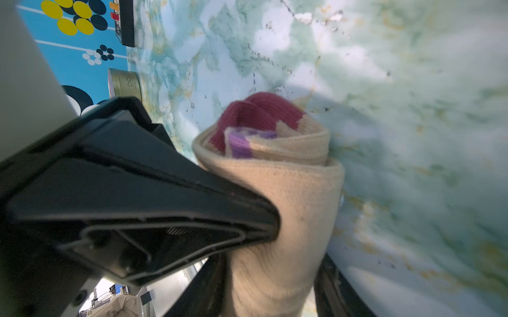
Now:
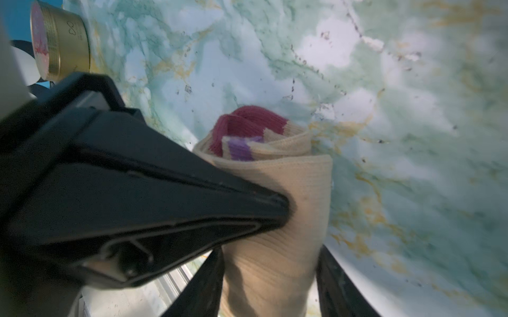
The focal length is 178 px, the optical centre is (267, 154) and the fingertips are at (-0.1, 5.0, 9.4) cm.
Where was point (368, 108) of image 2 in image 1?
[310, 80]
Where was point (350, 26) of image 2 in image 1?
[285, 9]
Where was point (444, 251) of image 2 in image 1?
[409, 221]
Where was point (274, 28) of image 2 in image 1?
[235, 35]
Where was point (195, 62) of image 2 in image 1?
[194, 82]
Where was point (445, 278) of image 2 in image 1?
[417, 254]
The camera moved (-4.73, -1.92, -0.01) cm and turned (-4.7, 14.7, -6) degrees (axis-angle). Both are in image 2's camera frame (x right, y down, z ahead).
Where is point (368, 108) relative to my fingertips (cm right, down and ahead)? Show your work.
Match in image 1: (310, 80)
Lens distortion: small
With the camera's turn undone = (310, 80) rotated by (4.7, -14.7, 6) degrees = (273, 68)
Shift in x = 273 − 368 = -95 px
Pixels from centre = 273 − 267 = 6 px
Depth = (focal length × move right − pixels from centre × move ahead) ÷ shift = (178 × (-4.73) − 6 × (-0.01)) ÷ (-95) = (-841.94 − (-0.06)) ÷ (-95) = -841.88 ÷ (-95) = 8.9 cm
Right of the camera ≈ 5.0 cm
Down from the camera ≈ -2.1 cm
From the fingertips = (right, down, depth) − fingertips = (5.0, -2.1, 8.9) − (-0.1, 5.0, 9.4) = (5.1, -7.1, -0.5) cm
Is that point where the fingertips would close? no
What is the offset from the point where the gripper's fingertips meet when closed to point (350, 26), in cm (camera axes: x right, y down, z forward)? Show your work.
Match in image 1: (285, 9)
Lens distortion: small
With the camera's turn undone = (285, 9) rotated by (4.7, -14.7, 6) degrees = (256, -16)
Shift in x = 256 − 350 = -94 px
Pixels from centre = 256 − 267 = -11 px
Depth = (focal length × move right − pixels from centre × move ahead) ÷ shift = (178 × (-4.73) − (-11) × (-0.01)) ÷ (-94) = (-841.94 − 0.11) ÷ (-94) = -842.05 ÷ (-94) = 9.0 cm
Right of the camera ≈ 4.2 cm
Down from the camera ≈ -6.1 cm
From the fingertips = (right, down, depth) − fingertips = (4.2, -6.1, 9.0) − (-0.1, 5.0, 9.4) = (4.3, -11.1, -0.4) cm
Is that point where the fingertips would close? no
